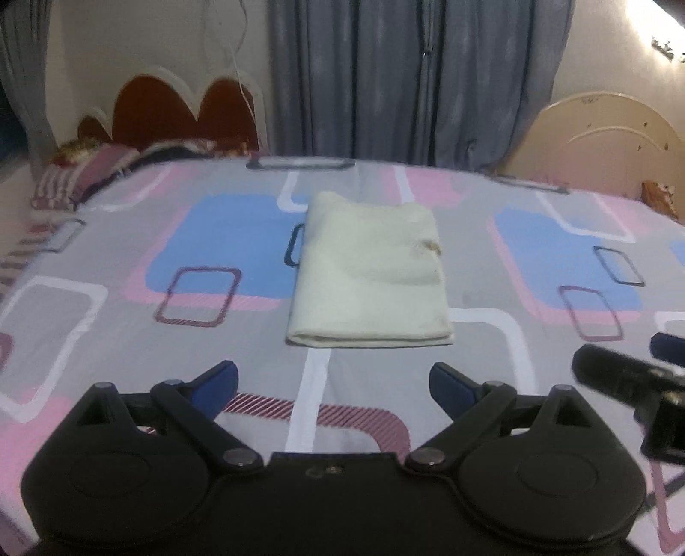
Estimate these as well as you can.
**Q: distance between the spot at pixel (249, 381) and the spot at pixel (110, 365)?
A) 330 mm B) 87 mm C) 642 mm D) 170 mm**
D

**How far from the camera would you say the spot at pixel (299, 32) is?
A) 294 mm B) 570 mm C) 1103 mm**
C

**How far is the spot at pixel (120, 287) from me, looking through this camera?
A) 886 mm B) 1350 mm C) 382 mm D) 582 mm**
C

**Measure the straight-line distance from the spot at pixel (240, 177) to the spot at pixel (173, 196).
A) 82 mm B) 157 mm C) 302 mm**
B

